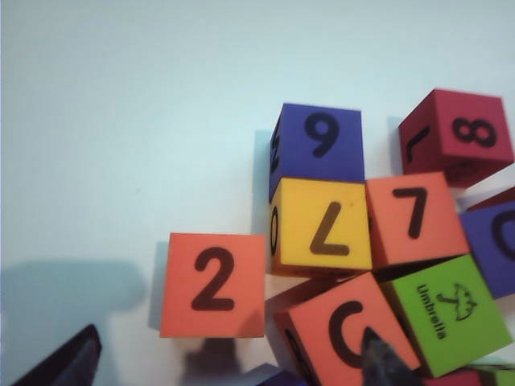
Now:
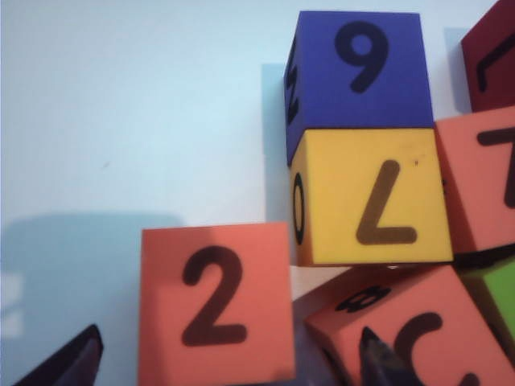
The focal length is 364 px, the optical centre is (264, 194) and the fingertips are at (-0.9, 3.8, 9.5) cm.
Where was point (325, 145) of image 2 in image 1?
[294, 188]
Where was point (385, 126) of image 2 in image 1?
[333, 180]
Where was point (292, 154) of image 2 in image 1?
[272, 194]
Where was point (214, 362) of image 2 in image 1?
[211, 322]
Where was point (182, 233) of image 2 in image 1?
[196, 237]
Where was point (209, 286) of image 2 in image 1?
[211, 272]
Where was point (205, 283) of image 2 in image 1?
[209, 270]
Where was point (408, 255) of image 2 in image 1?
[343, 263]
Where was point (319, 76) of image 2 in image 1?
[292, 145]
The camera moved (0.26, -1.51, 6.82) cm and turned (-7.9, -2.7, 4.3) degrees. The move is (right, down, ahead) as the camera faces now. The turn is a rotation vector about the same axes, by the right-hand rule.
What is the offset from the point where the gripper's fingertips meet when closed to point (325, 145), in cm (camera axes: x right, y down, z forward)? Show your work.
Match in image 1: (294, 188)
Lens distortion: small
Without the rotation = (294, 188) rotated by (7.9, 2.7, -4.3) degrees = (309, 134)
Parallax in x = 309 - 325 = -16 px
Pixels from centre = 309 - 264 = 45 px
Depth = (focal length · move right - pixels from centre · move ahead) / parallax = (364 · 0.26 - 45 · 6.82) / (-16) = (94.64 - 306.9) / (-16) = -212.26 / (-16) = 13.3 cm
Right of the camera = (x - centre x) · depth / focal length = (325 - 264) · 13.3 / 364 = 2.2 cm
Down from the camera = (y - centre y) · depth / focal length = (145 - 194) · 13.3 / 364 = -1.8 cm
Offset = (right, down, depth) - fingertips = (2.2, -1.8, 13.3) - (-0.9, 3.8, 9.5) = (3.1, -5.6, 3.8) cm
Between the fingers? no
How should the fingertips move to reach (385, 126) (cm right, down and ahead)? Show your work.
Match in image 1: (333, 180)
Lens distortion: small
Without the rotation = (333, 180) rotated by (7.9, 2.7, -4.3) degrees = (349, 123)
Parallax in x = 349 - 385 = -36 px
Pixels from centre = 349 - 264 = 85 px
Depth = (focal length · move right - pixels from centre · move ahead) / parallax = (364 · 0.26 - 85 · 6.82) / (-36) = (94.64 - 579.7) / (-36) = -485.06 / (-36) = 13.5 cm
Right of the camera = (x - centre x) · depth / focal length = (385 - 264) · 13.5 / 364 = 4.5 cm
Down from the camera = (y - centre y) · depth / focal length = (126 - 194) · 13.5 / 364 = -2.5 cm
Offset = (right, down, depth) - fingertips = (4.5, -2.5, 13.5) - (-0.9, 3.8, 9.5) = (5.4, -6.3, 4.0) cm
Between the fingers? no
